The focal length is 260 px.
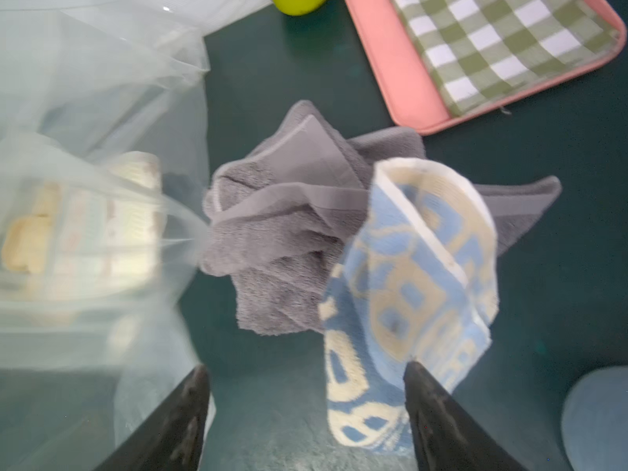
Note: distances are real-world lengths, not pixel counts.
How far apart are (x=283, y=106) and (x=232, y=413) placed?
14.15 inches

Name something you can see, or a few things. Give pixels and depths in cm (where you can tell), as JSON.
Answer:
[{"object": "rabbit-print towel", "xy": [90, 228]}, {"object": "grey towel", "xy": [285, 212], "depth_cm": 25.8}, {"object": "blue-and-cream towel", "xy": [408, 285]}]

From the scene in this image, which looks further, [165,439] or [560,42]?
[560,42]

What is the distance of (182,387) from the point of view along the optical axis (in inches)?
3.04

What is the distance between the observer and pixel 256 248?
25.3cm

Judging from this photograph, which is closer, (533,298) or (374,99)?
(533,298)

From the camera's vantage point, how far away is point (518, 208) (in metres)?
0.252

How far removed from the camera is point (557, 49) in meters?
0.289

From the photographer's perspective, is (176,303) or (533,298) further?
(176,303)

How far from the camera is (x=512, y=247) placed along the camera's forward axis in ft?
0.857

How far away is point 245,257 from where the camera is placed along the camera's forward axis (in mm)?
255

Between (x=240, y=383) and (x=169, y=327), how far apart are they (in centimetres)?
11.6

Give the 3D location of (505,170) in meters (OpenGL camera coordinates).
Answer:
(0.191, 0.061, -0.278)

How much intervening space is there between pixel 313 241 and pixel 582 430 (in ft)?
0.768

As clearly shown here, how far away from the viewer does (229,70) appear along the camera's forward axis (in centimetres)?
40.8

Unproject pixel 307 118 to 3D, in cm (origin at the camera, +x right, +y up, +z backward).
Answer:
(-0.8, 12.5, -30.1)

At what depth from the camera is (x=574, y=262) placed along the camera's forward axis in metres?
0.249

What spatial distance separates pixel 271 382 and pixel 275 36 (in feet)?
1.469
